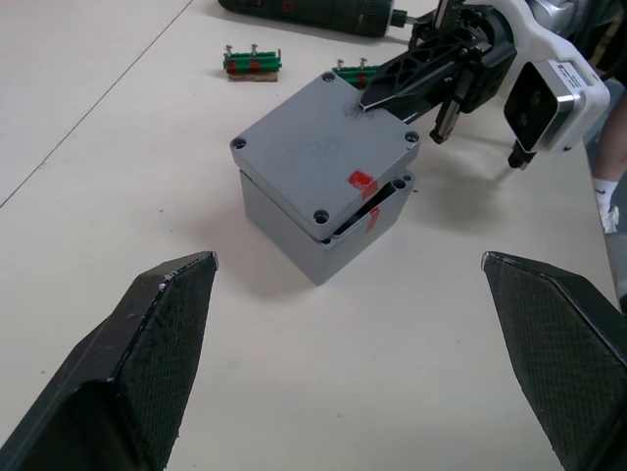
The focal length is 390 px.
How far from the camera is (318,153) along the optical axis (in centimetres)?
19.6

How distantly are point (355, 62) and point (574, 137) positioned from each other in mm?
204

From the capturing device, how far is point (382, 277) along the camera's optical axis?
237 millimetres

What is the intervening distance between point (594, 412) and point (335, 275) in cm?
17.8

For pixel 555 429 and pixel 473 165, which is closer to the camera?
pixel 555 429

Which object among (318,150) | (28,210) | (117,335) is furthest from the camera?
(28,210)

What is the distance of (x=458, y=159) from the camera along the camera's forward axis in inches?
11.75

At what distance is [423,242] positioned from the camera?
0.828 ft

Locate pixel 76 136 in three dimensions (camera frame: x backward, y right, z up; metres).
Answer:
(-0.290, -0.180, 0.074)

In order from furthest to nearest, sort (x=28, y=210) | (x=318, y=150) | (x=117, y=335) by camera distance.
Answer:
(x=28, y=210) → (x=318, y=150) → (x=117, y=335)

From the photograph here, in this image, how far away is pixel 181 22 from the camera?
1.255 ft

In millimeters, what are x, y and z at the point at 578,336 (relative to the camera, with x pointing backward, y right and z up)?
(-65, 45, -17)

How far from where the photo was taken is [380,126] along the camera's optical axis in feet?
0.661

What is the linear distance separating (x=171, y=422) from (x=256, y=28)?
1.266 feet

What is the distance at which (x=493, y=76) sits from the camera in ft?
0.715

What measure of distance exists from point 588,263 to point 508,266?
8.36 inches

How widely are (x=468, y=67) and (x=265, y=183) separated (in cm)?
13.0

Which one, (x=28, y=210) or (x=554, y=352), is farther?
(x=28, y=210)

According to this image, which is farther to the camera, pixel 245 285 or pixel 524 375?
pixel 245 285

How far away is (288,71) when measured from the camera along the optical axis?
344 millimetres

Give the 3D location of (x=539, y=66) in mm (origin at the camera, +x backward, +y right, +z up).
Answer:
(-207, 122, 91)

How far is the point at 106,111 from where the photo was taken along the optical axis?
30.8 cm

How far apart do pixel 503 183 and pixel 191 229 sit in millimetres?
226
